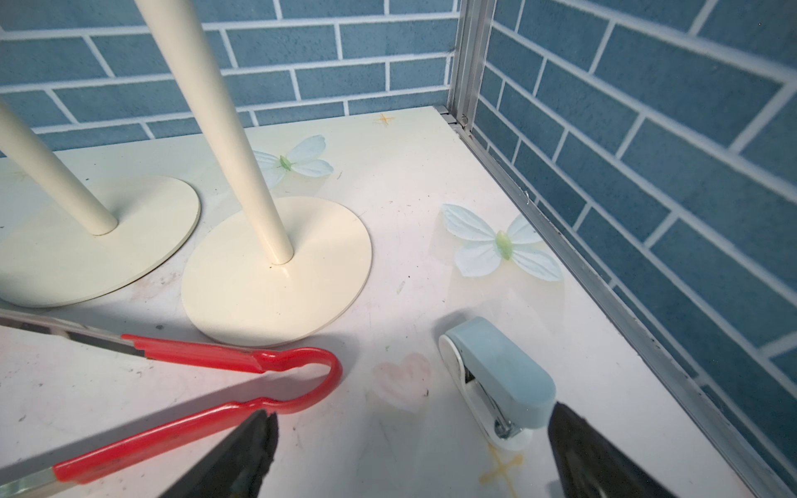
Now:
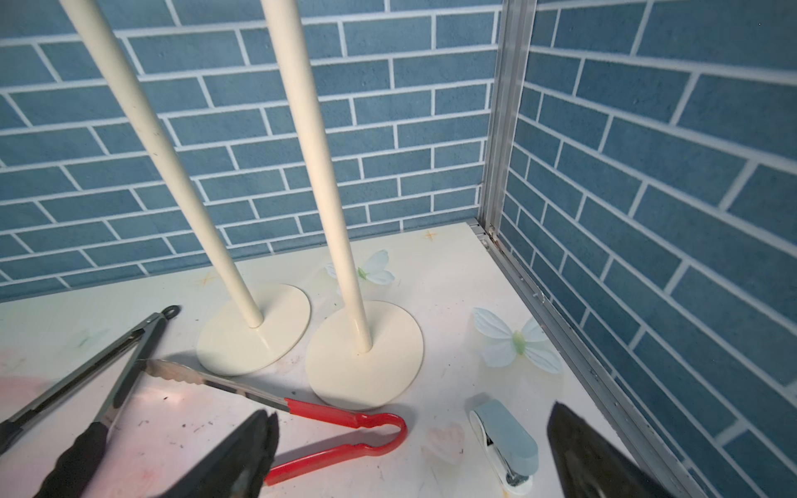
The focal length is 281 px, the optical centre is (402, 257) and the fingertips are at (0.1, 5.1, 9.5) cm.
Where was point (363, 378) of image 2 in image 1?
[276, 301]
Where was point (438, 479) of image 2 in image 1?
[389, 436]
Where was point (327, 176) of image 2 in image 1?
out of view
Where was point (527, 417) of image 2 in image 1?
[518, 338]
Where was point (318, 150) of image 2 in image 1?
out of view
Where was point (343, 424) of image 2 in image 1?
[237, 369]
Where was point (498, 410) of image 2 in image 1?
[483, 331]
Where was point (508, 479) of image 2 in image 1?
[497, 428]
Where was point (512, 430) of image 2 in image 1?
[508, 359]
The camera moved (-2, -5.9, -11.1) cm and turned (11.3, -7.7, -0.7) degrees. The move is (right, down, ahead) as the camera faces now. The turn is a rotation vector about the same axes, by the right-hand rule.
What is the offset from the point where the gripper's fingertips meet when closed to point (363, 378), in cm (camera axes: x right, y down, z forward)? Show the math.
In image 1: (276, 301)
Lens distortion: small
With the camera's turn undone = (276, 301) rotated by (-11.3, 7.7, 0.7) degrees = (313, 355)
Parallax in x = 313 - 363 = -50 px
Pixels from centre = 313 - 402 = -89 px
Depth = (focal length · move right - pixels from centre · move ahead) / parallax = (281 · (-2) - (-89) · (-11.1)) / (-50) = (-562 - 987.9) / (-50) = -1549.9 / (-50) = 31.0 cm
Right of the camera ≈ -4.3 cm
Down from the camera ≈ 12.5 cm
Offset = (right, down, depth) - fingertips = (-4.3, 12.5, 31.0) - (0.1, 5.1, 9.5) = (-4.4, 7.4, 21.5) cm
Is that point where the fingertips would close? no
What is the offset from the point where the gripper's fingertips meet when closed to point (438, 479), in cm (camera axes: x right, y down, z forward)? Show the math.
In image 1: (389, 436)
Lens distortion: small, but non-square pixels can throw off triangulation
Estimated depth ≈ 24.4 cm
Right of the camera ≈ 3.1 cm
Down from the camera ≈ 18.0 cm
Offset = (right, down, depth) - fingertips = (3.1, 18.0, 24.4) - (0.1, 5.1, 9.5) = (3.0, 12.9, 14.9) cm
Is that point where the fingertips would close? no
